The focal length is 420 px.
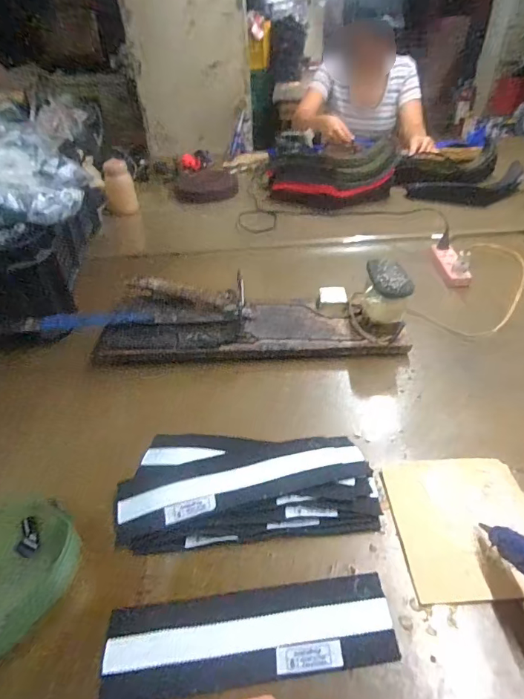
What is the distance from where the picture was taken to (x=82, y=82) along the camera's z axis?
6.614 ft

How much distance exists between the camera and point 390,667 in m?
0.37

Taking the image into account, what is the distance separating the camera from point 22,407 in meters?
0.76

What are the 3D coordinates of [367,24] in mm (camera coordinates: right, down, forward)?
(416, -1289, 1644)

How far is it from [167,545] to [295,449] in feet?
0.62

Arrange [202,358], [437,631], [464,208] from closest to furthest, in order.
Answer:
[437,631] → [202,358] → [464,208]

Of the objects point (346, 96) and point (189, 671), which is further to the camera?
point (346, 96)

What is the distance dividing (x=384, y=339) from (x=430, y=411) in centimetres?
14.1

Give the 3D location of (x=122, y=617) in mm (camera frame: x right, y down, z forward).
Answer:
(-139, 267, 412)

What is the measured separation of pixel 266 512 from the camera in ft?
1.56

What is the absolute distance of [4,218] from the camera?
0.64m

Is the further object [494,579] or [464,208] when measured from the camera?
[464,208]

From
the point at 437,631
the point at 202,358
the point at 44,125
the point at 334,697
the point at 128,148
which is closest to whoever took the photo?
the point at 334,697

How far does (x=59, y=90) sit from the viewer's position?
1.95 meters

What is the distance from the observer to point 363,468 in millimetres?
511

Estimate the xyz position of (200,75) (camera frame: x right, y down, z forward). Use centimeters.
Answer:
(-24.0, -107.4, 162.6)

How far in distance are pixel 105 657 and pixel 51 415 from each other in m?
0.48

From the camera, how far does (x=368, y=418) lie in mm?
593

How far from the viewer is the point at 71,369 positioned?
783 mm

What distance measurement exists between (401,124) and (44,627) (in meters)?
1.97

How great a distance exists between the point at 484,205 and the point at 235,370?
969 millimetres

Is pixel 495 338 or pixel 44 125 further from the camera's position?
pixel 44 125

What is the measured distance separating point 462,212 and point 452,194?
0.09 m
